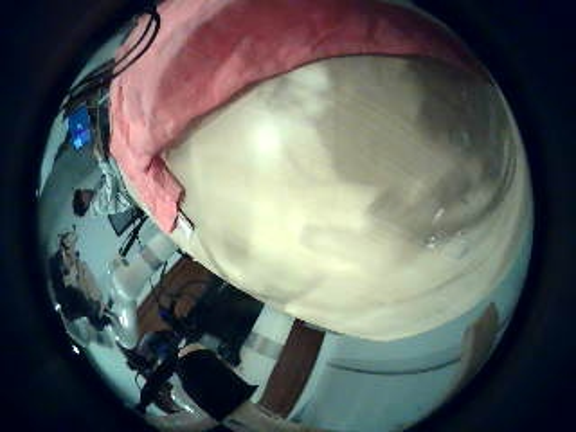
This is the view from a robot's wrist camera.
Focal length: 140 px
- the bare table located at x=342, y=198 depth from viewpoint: 76 mm
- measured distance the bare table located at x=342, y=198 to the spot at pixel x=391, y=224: 37 mm
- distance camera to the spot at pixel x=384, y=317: 147 mm
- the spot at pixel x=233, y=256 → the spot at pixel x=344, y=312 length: 197 mm
